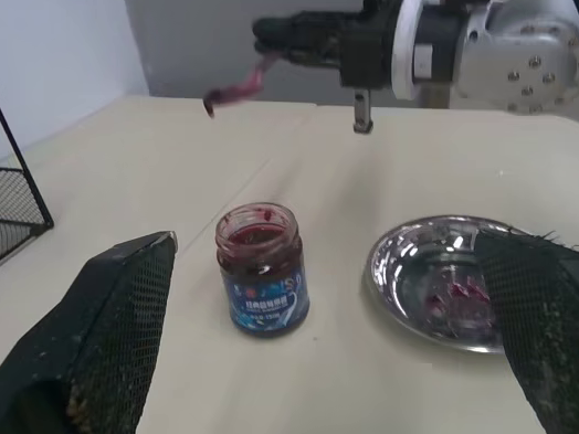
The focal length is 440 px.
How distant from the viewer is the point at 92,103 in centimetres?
77.3

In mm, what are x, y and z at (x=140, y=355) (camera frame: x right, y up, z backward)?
(-26, -24, -77)

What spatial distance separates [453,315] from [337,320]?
0.08 metres

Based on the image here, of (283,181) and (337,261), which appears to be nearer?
(337,261)

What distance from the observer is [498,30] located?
22.5 cm

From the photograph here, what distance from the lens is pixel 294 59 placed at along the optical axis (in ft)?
0.95

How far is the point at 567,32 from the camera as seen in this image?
20.8cm

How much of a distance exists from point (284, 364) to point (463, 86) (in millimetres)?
202

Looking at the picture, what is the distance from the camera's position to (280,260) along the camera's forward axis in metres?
0.27

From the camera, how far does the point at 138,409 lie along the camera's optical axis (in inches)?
3.01

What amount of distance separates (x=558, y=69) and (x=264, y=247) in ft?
0.61

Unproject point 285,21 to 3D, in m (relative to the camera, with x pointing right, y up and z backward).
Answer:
(-0.002, 0.130, -0.287)

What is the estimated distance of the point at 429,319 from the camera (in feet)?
0.98

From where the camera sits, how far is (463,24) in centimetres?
23.2

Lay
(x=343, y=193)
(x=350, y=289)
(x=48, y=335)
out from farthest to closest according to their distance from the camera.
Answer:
(x=343, y=193) > (x=350, y=289) > (x=48, y=335)

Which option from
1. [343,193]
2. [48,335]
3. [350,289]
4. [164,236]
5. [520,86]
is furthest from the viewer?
[343,193]

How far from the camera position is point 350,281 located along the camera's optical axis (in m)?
0.34

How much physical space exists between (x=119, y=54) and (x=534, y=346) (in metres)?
0.88

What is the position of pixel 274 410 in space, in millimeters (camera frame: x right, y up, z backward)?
(-9, -114, -259)

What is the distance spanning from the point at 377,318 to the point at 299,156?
0.918ft

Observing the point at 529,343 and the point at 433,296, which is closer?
the point at 529,343

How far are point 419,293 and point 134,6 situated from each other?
0.75 m

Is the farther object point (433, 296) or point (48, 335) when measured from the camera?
point (433, 296)
